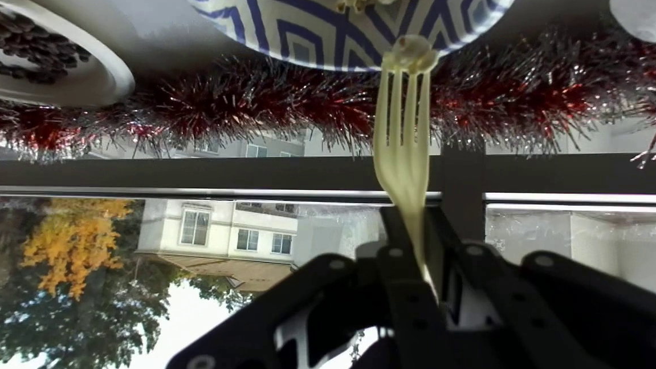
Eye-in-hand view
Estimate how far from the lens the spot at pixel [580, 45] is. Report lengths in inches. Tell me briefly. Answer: The spot at pixel [580, 45] sits 9.5in from the camera.
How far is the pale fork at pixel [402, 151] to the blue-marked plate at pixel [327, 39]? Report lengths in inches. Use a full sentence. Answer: A string stretched from the pale fork at pixel [402, 151] to the blue-marked plate at pixel [327, 39] would measure 3.9in.
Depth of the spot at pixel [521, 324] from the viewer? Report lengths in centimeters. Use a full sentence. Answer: Seen from the camera, the spot at pixel [521, 324] lies at a depth of 8.7cm.
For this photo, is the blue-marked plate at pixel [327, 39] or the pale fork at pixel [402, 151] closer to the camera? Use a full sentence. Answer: In this photo, of the blue-marked plate at pixel [327, 39] and the pale fork at pixel [402, 151], the one closer to the camera is the pale fork.
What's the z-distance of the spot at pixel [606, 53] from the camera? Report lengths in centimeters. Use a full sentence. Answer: The spot at pixel [606, 53] appears at a camera distance of 23.2cm.
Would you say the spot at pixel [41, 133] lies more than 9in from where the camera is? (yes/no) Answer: Yes
